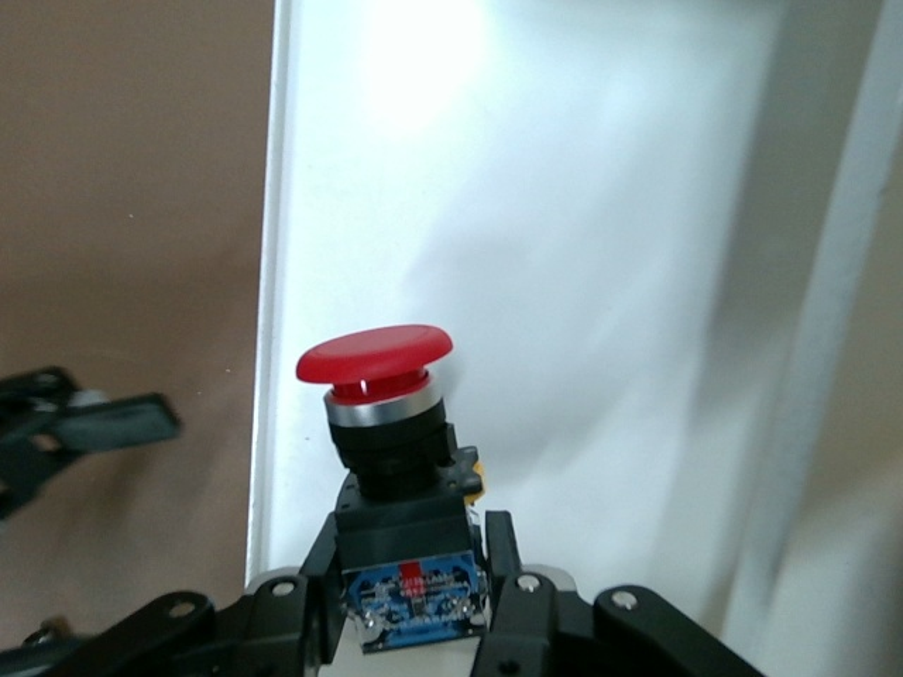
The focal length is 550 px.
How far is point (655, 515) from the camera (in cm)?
21.8
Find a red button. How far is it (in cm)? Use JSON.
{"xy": [374, 366], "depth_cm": 12.8}
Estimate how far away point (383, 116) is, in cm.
18.1
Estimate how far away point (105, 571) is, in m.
0.380
